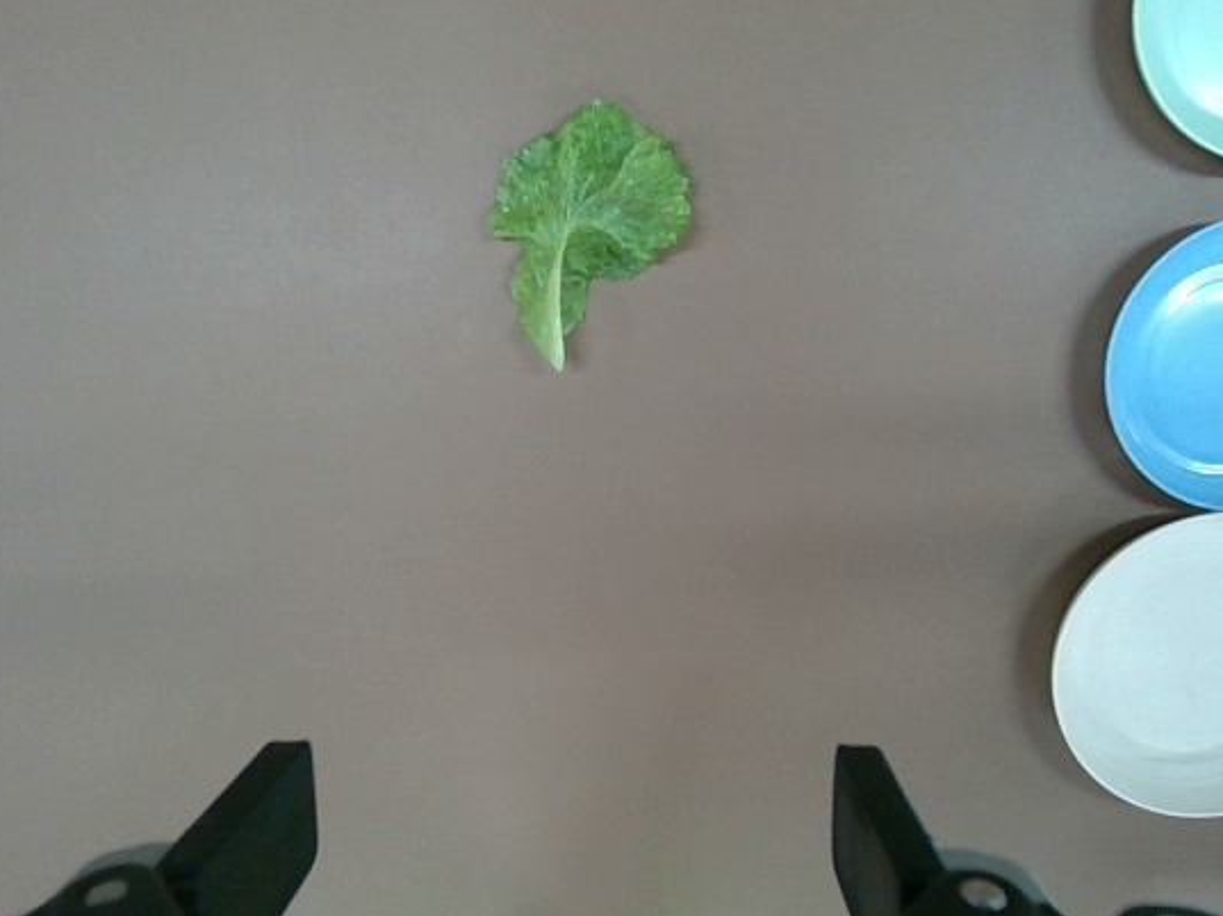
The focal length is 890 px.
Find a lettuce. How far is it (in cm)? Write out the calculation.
Location: (593, 194)
Opposite edges: (510, 289), (651, 133)
Apparent size = √((651 − 510)² + (289 − 133)²) = 210 px
Real size ≈ 13.8 cm
Distance from the camera = focal length × real size ÷ apparent size = 890 × 13.8 ÷ 210 = 58.5 cm
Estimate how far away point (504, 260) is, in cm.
60.3
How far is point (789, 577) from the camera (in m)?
0.637
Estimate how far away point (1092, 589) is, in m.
0.618
